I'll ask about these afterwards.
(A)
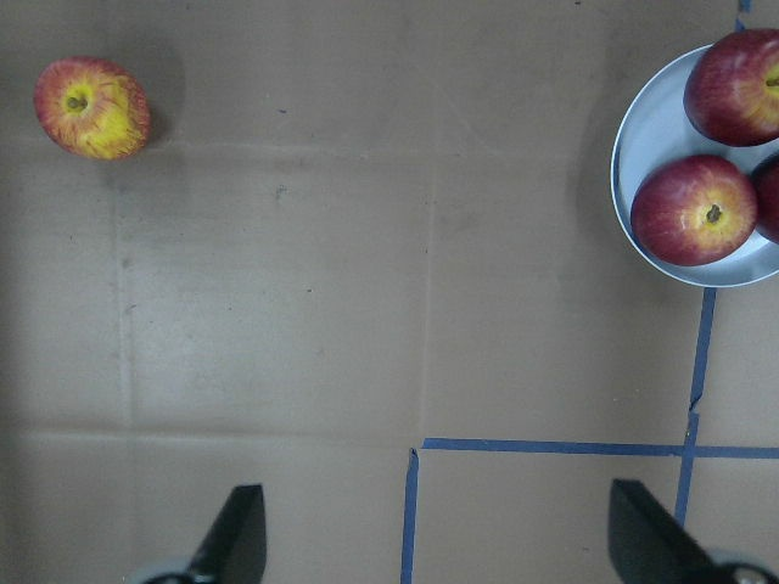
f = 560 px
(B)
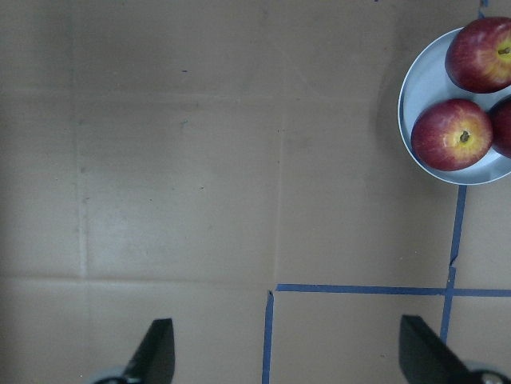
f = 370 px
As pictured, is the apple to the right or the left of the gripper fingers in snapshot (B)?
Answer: Right.
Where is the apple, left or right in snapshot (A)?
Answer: Left.
